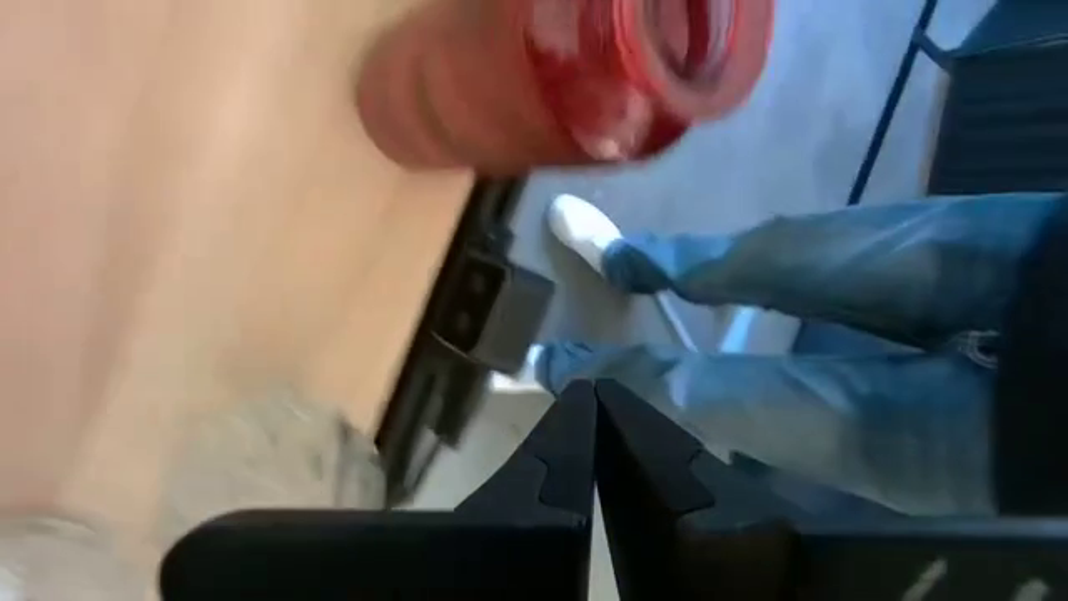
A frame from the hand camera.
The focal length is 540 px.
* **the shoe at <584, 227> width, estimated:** 11 centimeters
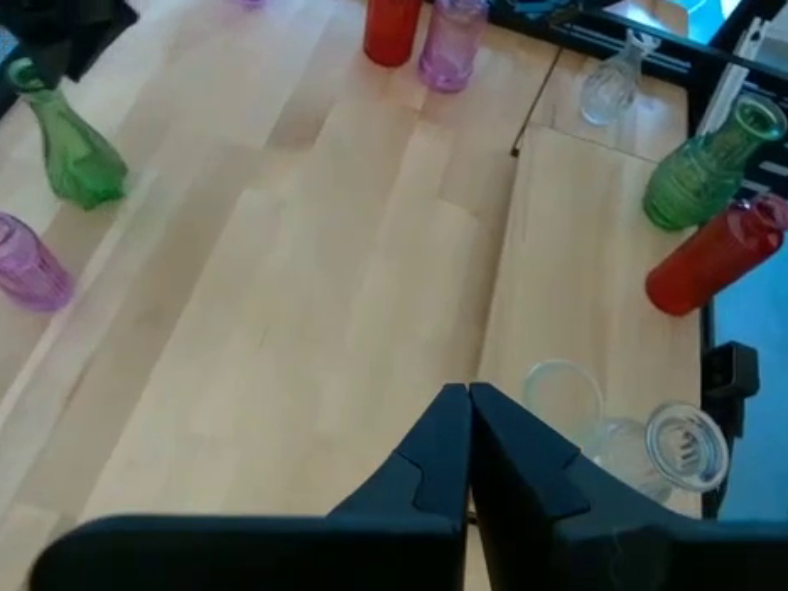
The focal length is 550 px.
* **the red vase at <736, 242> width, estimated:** 5 centimeters
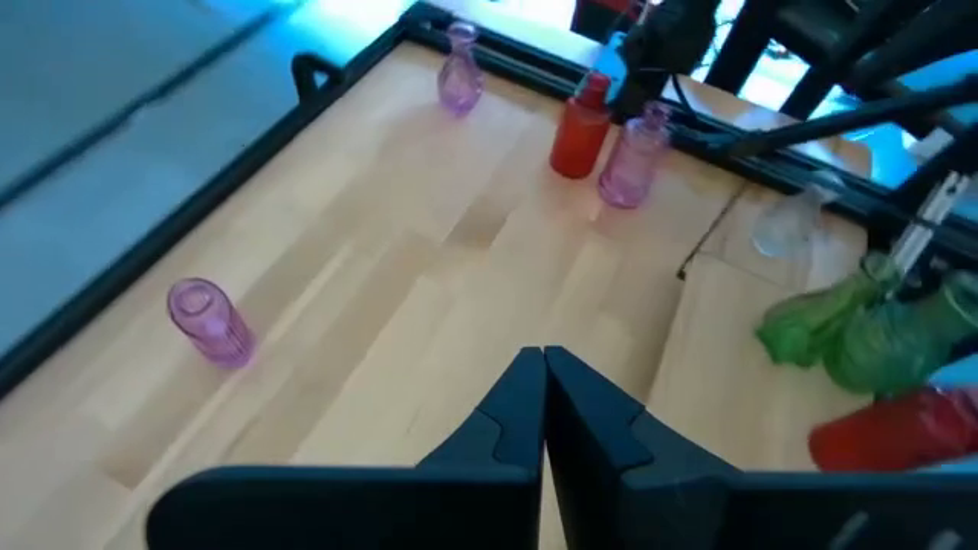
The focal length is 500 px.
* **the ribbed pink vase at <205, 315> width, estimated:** 4 centimeters
